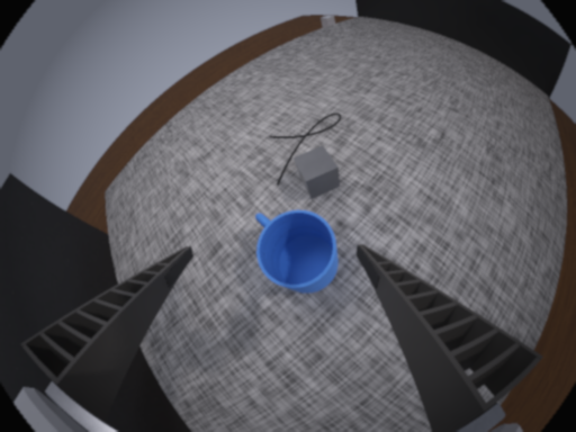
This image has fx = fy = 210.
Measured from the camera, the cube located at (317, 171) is 266 millimeters away.
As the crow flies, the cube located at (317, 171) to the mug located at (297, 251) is 109 millimeters.
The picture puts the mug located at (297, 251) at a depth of 272 millimeters.
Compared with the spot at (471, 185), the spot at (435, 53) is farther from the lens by 187 millimeters.
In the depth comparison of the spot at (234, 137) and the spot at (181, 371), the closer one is the spot at (181, 371).
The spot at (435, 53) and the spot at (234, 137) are 750 millimeters apart.
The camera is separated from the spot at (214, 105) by 524 millimeters.
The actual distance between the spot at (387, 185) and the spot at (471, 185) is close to 158 millimeters.
